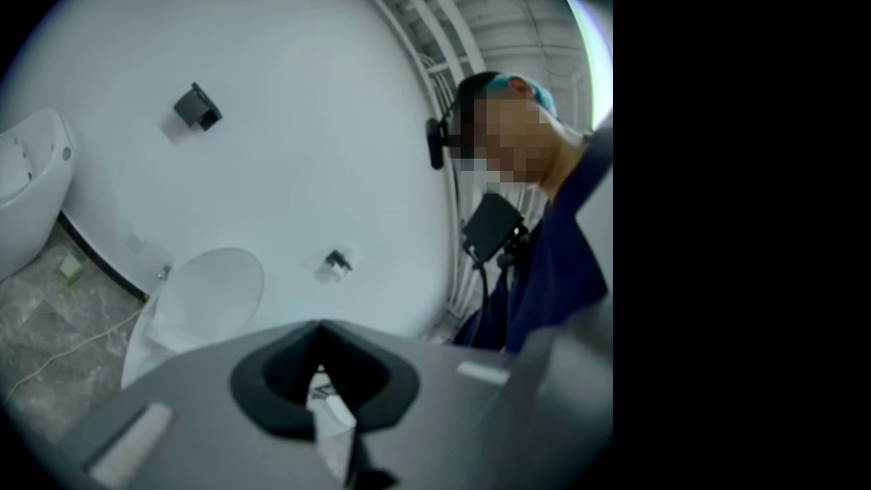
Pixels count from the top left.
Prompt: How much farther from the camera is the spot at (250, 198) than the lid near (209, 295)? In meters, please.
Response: Roughly 0.209 meters

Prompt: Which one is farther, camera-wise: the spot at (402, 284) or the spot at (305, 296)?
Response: The spot at (402, 284)

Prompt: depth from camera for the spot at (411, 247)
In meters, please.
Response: Roughly 1.302 meters

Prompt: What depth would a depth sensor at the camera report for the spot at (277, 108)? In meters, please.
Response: Roughly 0.585 meters

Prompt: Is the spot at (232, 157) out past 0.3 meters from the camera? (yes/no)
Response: Yes

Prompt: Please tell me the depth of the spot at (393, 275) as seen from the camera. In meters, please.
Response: Roughly 1.361 meters

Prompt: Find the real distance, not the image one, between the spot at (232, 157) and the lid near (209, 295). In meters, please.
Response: Roughly 0.586 meters

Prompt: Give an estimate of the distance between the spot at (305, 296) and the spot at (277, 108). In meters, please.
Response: Roughly 1.125 meters

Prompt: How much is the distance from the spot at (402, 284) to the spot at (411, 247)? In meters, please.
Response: Roughly 0.464 meters

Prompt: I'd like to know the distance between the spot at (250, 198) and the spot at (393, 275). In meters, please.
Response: Roughly 1.377 meters

